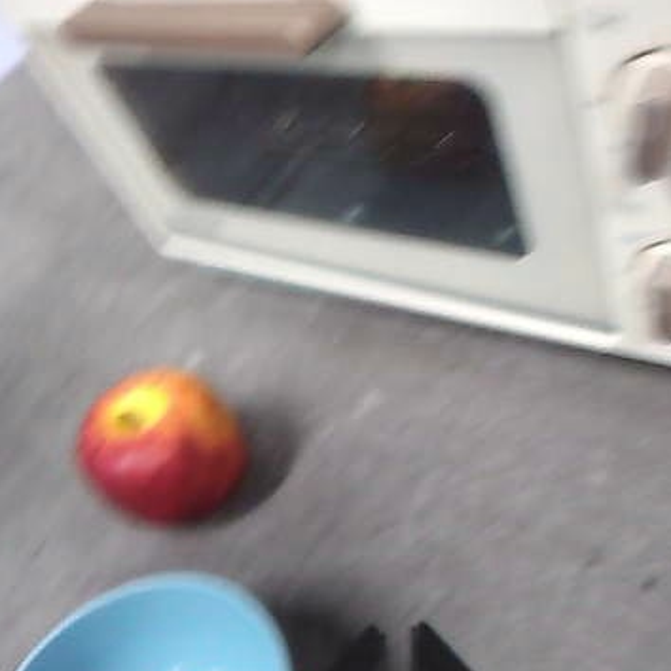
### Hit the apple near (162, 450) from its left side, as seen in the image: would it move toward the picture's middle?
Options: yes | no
yes

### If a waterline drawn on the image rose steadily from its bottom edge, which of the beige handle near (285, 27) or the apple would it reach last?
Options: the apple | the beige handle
the beige handle

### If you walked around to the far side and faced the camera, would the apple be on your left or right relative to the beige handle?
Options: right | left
right

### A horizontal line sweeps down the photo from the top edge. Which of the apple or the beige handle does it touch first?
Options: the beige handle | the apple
the beige handle

